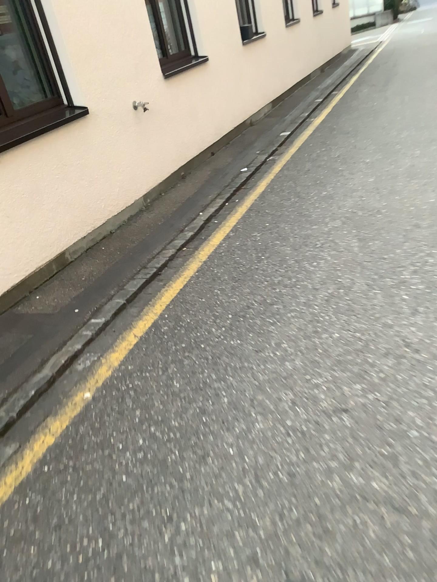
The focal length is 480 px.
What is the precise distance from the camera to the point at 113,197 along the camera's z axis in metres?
4.14

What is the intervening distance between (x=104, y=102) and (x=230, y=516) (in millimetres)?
3479

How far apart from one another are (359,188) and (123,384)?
8.60ft

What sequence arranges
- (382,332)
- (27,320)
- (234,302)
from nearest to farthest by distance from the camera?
(382,332) < (234,302) < (27,320)

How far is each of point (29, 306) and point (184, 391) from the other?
1.45m

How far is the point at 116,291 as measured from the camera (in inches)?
123

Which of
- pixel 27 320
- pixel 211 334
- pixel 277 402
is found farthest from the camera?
pixel 27 320

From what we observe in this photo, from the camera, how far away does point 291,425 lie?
1.81m

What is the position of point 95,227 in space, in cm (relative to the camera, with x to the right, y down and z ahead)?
(-99, -47, 395)

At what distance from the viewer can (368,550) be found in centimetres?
134

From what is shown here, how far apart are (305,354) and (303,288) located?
0.61m

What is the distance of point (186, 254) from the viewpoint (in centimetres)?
347

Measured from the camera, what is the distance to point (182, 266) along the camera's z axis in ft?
10.9

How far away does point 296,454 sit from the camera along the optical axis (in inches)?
66.5

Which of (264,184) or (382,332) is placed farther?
(264,184)

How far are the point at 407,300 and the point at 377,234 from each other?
0.85 m

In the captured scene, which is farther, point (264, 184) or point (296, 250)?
point (264, 184)

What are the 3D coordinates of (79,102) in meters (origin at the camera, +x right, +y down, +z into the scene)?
(-1.06, -1.40, 3.72)

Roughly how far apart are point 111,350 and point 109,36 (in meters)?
2.86

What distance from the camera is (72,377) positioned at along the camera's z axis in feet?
7.86

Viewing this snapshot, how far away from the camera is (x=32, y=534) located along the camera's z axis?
64.2 inches

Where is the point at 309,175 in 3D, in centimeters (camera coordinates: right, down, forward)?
(86, -103, 452)

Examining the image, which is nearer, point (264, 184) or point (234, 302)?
point (234, 302)
